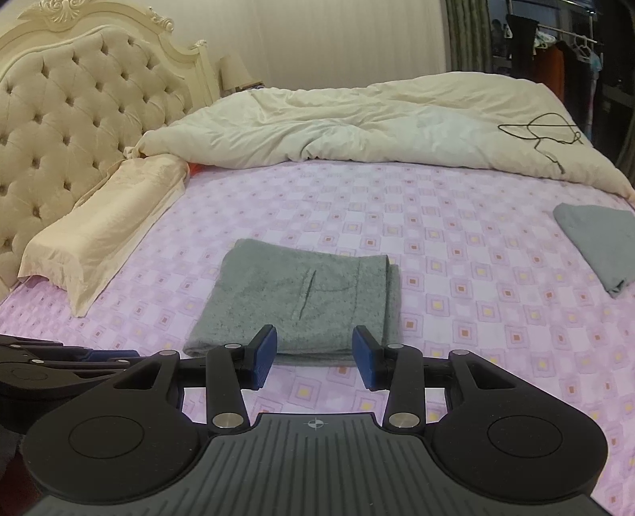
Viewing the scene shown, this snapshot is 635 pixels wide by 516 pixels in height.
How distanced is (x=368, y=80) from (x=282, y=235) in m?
1.814

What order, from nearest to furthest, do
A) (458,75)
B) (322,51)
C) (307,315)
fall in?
(307,315), (458,75), (322,51)

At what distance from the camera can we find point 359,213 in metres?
0.631

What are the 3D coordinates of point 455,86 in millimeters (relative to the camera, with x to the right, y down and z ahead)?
(543, -678, 964)

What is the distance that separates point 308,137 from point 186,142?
0.418 metres

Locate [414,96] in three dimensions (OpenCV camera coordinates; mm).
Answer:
(377, -630, 1015)

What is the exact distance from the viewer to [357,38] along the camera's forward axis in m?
1.705

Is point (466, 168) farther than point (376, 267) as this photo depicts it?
Yes

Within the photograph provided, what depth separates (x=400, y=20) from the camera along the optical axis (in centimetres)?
153.4

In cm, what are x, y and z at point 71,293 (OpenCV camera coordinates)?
(-59.6, 7.9, 54.9)

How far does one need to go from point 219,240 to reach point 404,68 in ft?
6.149

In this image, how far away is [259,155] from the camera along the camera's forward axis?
2.994 feet

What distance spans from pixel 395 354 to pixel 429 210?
0.569 m

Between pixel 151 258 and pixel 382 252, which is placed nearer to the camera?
pixel 382 252

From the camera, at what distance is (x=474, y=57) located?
165.9 cm

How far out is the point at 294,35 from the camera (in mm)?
1805

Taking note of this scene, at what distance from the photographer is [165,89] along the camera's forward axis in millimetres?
1210

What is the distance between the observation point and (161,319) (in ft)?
1.562

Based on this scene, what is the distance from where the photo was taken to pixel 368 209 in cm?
63.6

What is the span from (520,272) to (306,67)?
7.043ft

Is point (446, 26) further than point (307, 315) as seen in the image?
Yes

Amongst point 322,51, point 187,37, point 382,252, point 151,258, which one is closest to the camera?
point 382,252

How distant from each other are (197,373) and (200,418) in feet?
0.952
